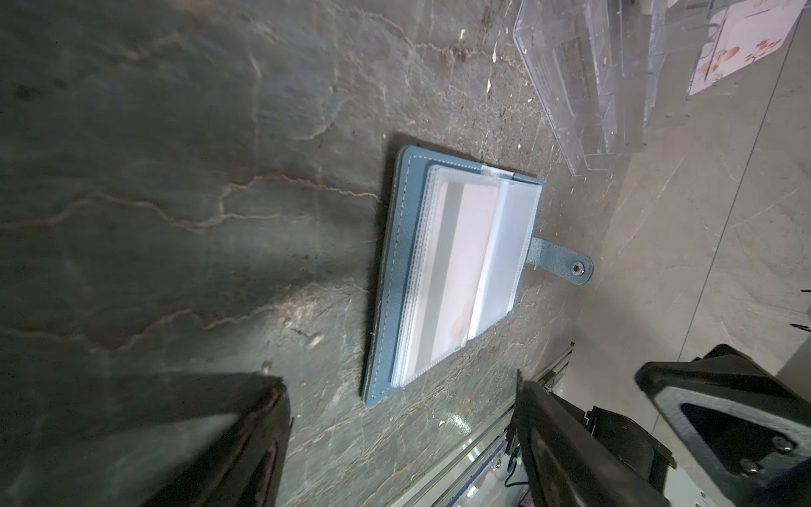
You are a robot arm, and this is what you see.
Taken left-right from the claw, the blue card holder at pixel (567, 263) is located 12.5 cm right.
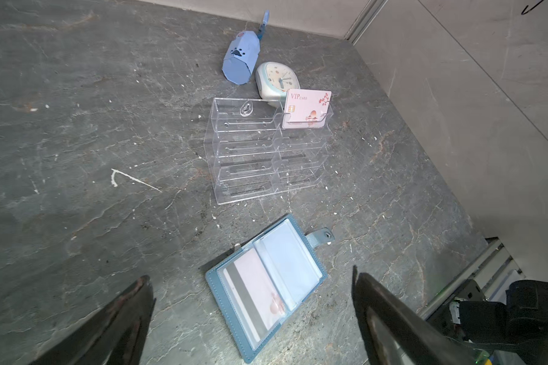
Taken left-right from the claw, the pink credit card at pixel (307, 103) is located 8.7 cm right.
